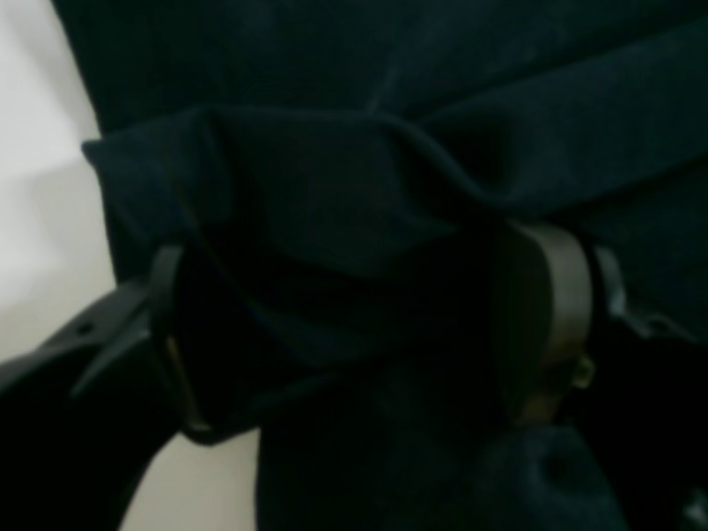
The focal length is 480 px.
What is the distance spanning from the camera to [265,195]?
0.367 ft

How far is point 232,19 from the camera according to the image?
11.7 cm

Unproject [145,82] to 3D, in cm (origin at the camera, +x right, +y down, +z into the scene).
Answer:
(-5.0, -4.4, 12.0)

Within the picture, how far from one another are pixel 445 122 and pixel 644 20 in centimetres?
5.5

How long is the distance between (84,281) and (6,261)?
2.6cm

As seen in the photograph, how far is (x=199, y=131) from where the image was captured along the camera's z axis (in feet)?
0.360

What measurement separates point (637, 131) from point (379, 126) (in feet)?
0.198

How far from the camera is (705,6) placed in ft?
0.360

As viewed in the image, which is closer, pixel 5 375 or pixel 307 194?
pixel 5 375

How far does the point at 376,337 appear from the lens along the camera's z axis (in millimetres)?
116

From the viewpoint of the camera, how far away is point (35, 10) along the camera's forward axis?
144mm

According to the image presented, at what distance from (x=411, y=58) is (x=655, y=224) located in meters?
0.072

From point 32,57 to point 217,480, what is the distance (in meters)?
0.133

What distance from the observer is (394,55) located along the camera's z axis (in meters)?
0.116

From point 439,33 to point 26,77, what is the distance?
0.392 feet

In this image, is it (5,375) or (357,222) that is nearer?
(5,375)

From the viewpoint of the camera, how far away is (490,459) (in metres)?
0.112

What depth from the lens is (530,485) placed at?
110mm

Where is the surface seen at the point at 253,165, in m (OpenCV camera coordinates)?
(-0.023, -0.022, 0.111)

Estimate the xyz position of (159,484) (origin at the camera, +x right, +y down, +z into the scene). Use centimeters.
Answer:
(-5.8, 6.6, 14.6)
